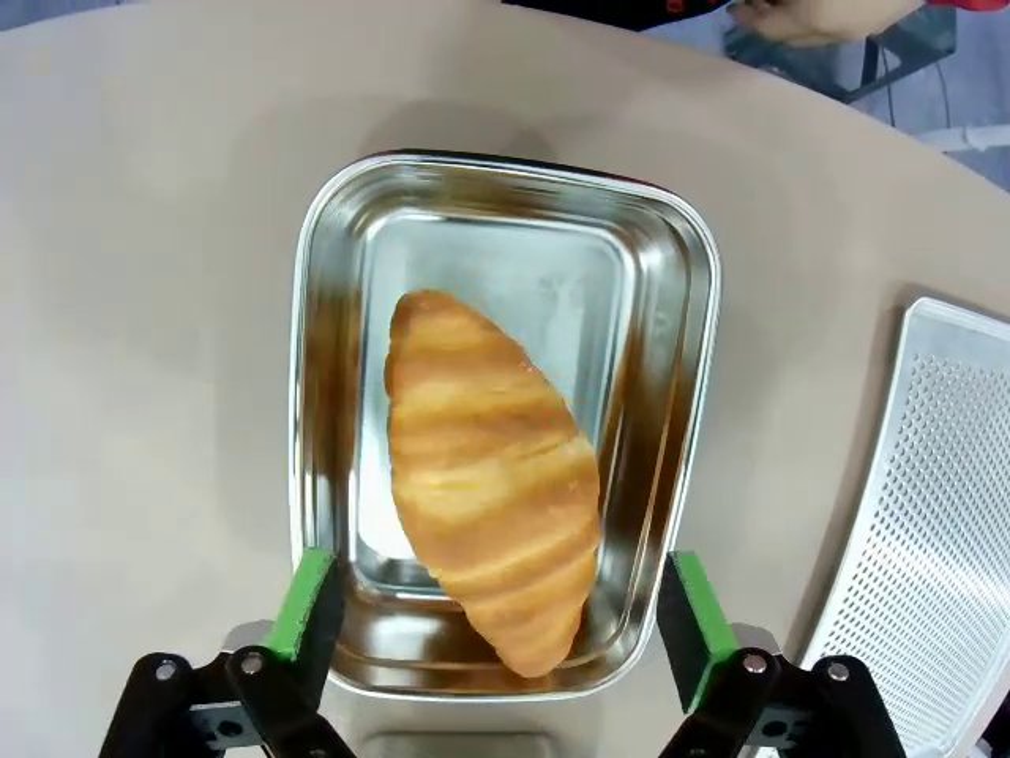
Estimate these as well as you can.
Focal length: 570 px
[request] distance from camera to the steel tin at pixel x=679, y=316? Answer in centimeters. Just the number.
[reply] 18.2
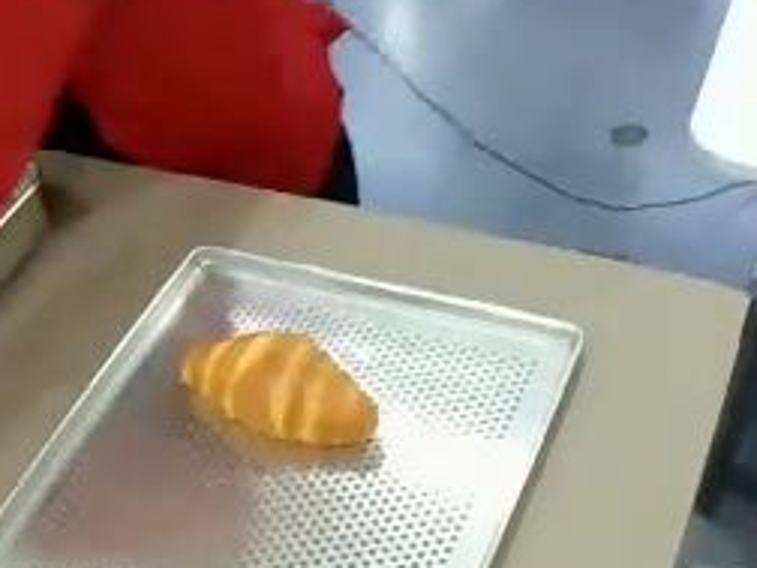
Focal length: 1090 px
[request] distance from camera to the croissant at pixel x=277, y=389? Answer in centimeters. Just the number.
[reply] 66.1
